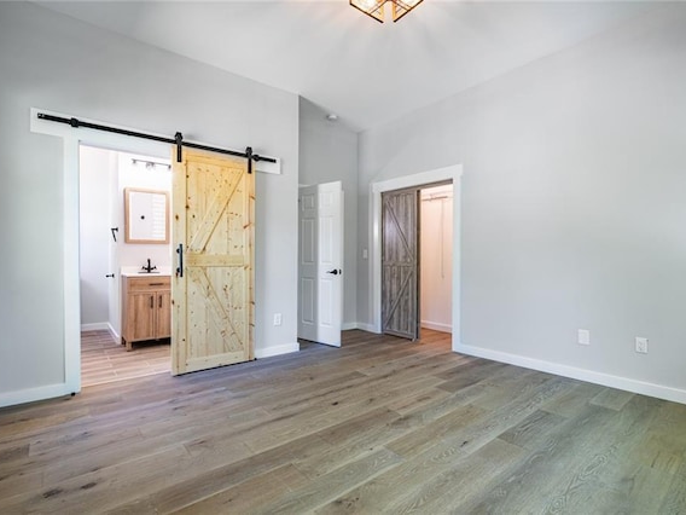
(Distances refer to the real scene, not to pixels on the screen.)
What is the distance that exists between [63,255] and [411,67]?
12.1 feet

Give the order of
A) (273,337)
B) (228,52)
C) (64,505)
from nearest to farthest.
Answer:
(64,505) < (228,52) < (273,337)

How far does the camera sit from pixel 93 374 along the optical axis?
11.5 ft

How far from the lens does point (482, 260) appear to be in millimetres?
4063

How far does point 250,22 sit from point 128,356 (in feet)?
12.3

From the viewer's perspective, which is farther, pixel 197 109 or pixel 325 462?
pixel 197 109

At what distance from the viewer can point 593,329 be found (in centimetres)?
323

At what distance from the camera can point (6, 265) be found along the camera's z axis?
275cm

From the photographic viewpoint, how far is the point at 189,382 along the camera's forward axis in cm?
326

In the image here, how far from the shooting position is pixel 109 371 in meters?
3.57

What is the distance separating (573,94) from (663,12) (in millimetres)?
783

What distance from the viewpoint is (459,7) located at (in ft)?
9.28

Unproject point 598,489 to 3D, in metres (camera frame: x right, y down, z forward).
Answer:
(1.26, 1.14, 1.74)

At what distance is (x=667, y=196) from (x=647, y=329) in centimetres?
110

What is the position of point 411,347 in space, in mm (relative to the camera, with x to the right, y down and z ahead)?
(871, 1147, 4524)

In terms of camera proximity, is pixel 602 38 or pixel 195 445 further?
pixel 602 38

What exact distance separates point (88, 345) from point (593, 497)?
5.39 meters

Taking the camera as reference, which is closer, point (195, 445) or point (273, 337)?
point (195, 445)

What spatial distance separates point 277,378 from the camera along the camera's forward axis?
3335mm

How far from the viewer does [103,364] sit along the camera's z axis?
382cm

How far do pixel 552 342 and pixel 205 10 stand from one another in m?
4.31

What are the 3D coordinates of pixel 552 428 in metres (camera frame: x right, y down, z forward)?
(1.39, 1.14, 2.35)

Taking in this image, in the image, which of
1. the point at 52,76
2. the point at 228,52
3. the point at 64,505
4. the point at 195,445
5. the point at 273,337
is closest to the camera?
the point at 64,505
